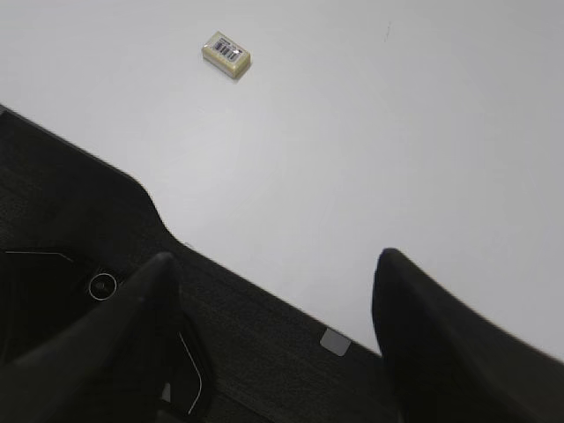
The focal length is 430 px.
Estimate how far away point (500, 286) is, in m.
0.304
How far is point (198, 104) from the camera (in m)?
0.326
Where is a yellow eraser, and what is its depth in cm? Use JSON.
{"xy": [220, 50], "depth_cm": 32.7}
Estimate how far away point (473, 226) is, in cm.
31.5
